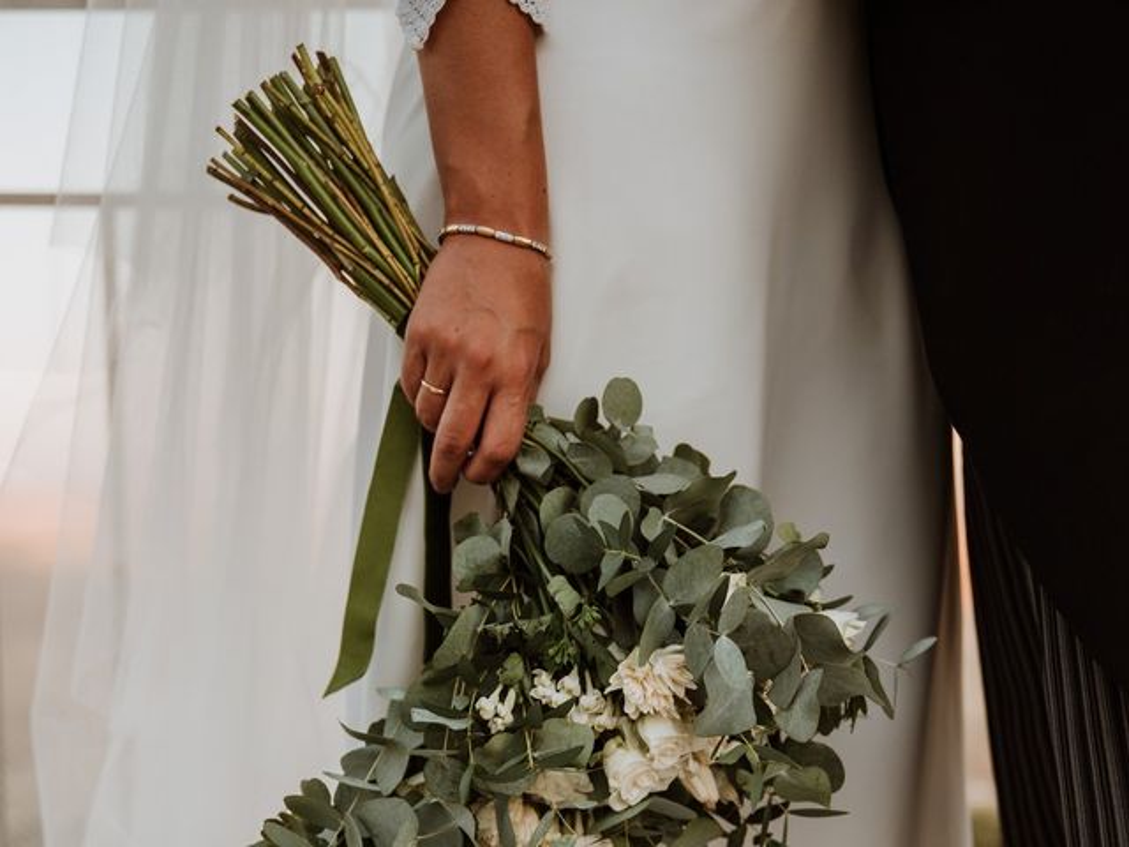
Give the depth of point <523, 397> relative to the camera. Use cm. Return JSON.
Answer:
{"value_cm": 120}
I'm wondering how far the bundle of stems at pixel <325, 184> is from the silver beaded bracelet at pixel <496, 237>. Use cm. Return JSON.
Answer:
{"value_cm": 11}
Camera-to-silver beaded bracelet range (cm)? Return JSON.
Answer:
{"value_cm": 121}
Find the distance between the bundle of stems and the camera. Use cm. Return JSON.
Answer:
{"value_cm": 124}
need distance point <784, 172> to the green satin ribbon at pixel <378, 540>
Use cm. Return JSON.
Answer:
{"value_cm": 31}
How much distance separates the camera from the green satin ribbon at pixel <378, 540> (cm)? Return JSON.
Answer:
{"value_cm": 124}
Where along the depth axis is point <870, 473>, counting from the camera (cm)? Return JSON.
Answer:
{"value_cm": 135}
